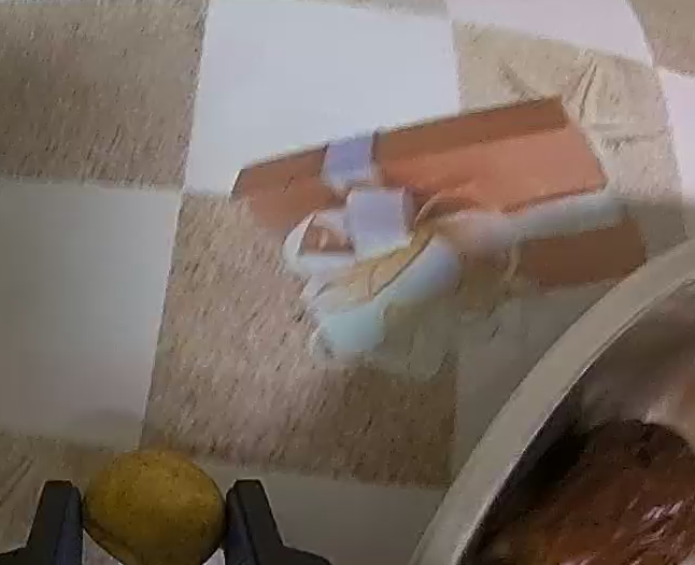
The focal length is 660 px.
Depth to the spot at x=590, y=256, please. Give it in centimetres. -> I'd say 15.6 centimetres.
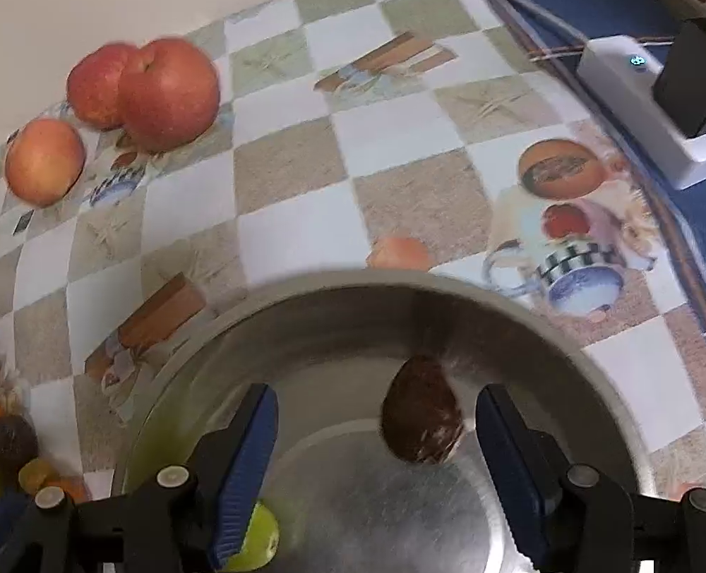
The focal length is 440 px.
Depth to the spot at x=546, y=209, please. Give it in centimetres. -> I'd say 20.4 centimetres.
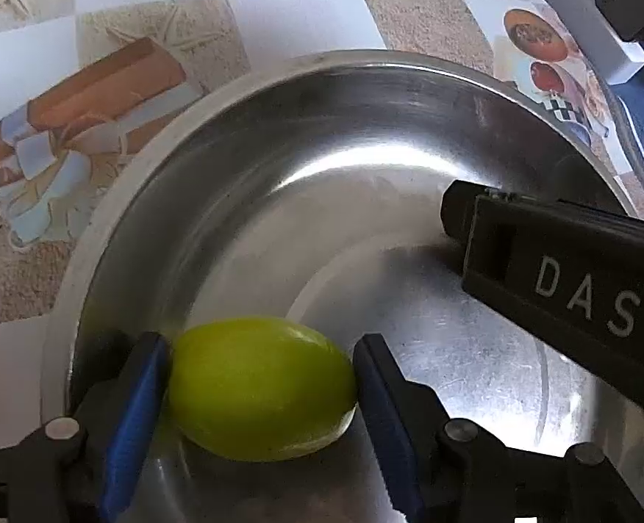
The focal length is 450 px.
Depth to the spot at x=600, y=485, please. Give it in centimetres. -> I'd say 6.3 centimetres.
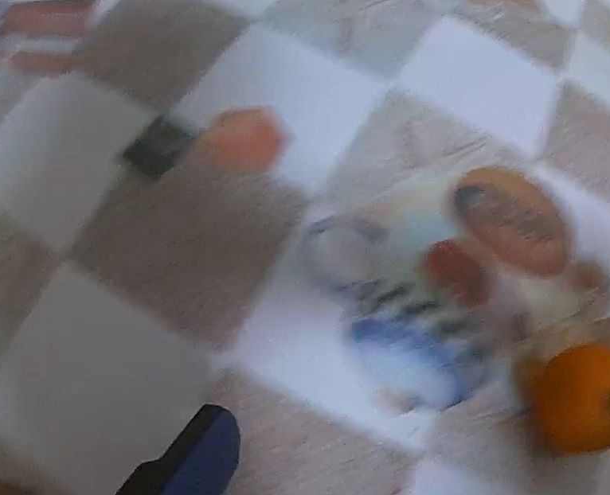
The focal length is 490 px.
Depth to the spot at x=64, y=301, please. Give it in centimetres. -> I'd say 14.6 centimetres.
